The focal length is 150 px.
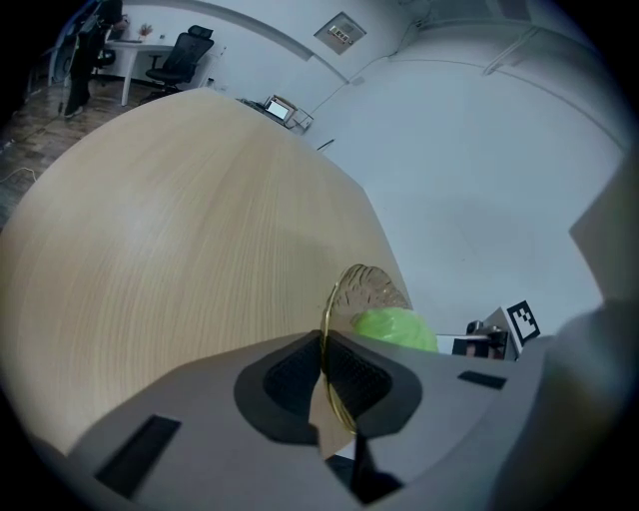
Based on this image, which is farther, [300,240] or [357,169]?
[357,169]

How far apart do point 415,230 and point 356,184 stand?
0.464m

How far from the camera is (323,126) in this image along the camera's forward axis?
1.653 m

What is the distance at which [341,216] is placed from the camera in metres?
0.488

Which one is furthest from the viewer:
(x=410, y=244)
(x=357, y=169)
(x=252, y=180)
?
(x=357, y=169)

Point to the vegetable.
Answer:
(394, 328)

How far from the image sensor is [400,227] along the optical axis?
26.71 inches

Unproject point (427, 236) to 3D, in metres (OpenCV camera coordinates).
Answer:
(0.468, -0.087, 0.573)

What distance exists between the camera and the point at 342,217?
0.492 metres

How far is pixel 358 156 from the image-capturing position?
1041 millimetres

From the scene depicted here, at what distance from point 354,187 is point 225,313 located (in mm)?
844

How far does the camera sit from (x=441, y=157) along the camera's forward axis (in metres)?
0.560

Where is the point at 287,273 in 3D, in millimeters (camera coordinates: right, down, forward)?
(-55, 30, 245)

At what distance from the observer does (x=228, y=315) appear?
0.157 metres

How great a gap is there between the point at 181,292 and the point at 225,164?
0.267 m

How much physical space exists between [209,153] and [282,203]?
0.642ft

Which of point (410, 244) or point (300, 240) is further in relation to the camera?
point (410, 244)

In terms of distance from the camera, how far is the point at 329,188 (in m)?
0.540
